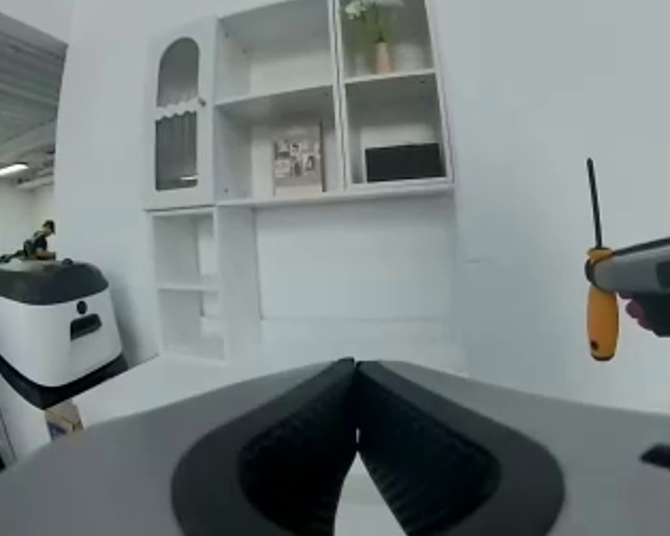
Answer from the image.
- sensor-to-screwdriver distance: 21.5 cm
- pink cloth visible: no
